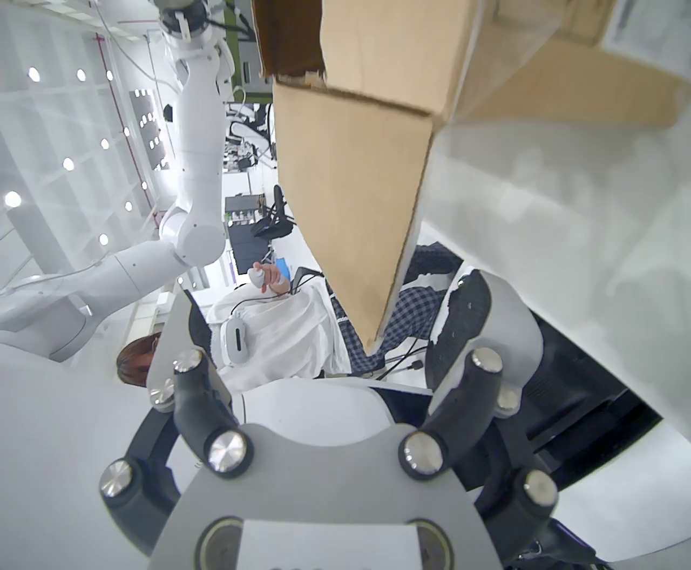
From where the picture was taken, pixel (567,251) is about 183 mm away.
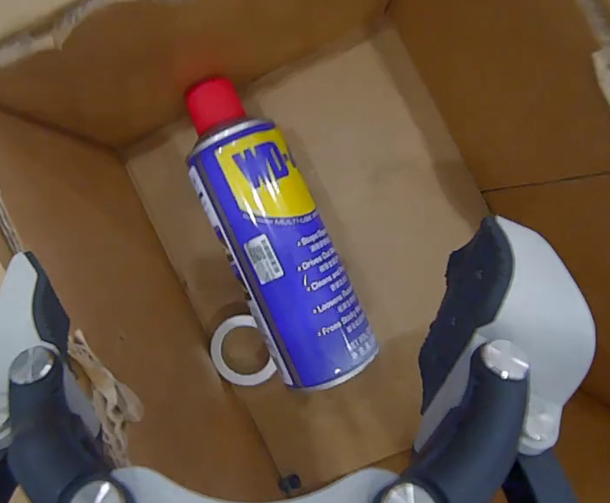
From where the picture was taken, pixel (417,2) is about 239 mm away.
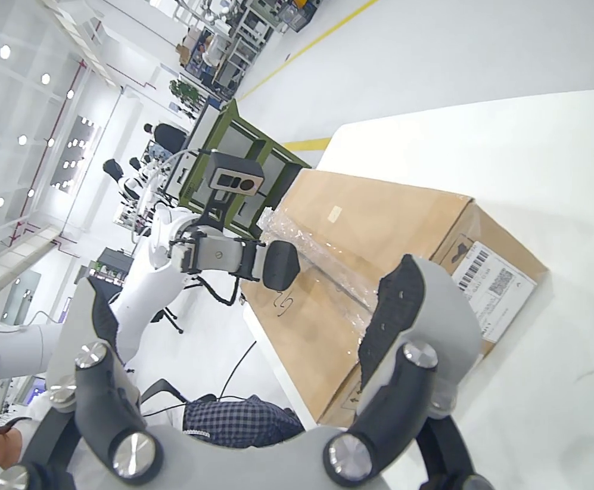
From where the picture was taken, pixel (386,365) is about 76 mm away.
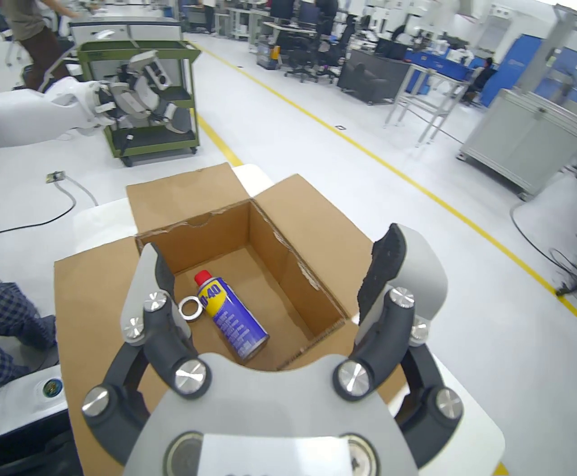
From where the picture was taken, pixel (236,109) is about 2493 mm away.
